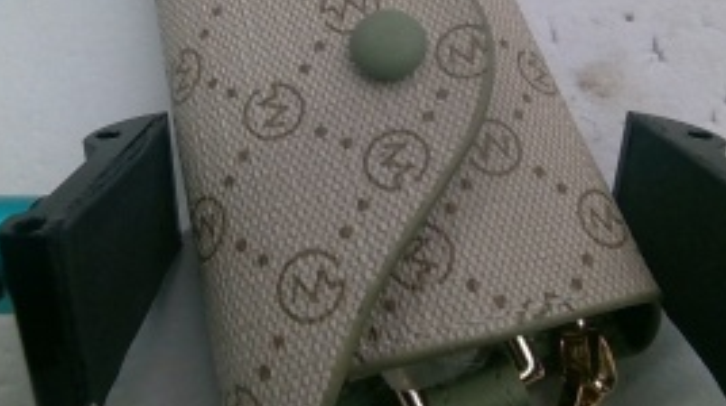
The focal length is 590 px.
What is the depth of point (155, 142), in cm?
8.5
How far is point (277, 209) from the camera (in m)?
0.076
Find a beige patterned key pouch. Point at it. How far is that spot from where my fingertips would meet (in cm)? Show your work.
Where the fingertips would meet: at (391, 182), depth: about 11.4 cm
Beige patterned key pouch: at (410, 231), depth: about 7.2 cm
Forward = object depth - fingertip depth = 7.2 - 11.4 = -4.2 cm
Right of the fingertips: about -0.1 cm
Down from the fingertips: about 0.3 cm
Distance = sqrt(forward^2 + right^2 + down^2) = sqrt((-4.2)^2 + (-0.1)^2 + 0.3^2) = 4.2 cm
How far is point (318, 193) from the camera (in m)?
0.075
